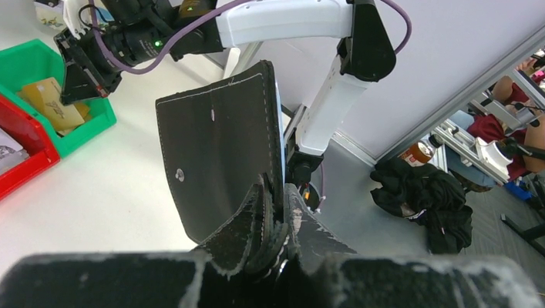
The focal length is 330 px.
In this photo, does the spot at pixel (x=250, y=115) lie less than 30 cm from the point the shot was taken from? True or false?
true
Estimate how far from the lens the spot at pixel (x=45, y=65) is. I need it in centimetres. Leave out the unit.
57.6
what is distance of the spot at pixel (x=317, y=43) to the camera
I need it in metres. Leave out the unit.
0.850
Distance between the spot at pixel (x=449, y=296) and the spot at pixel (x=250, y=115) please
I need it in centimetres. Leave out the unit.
12.2
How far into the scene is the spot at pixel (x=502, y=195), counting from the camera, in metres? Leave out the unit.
3.376
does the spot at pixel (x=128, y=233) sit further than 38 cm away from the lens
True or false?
true
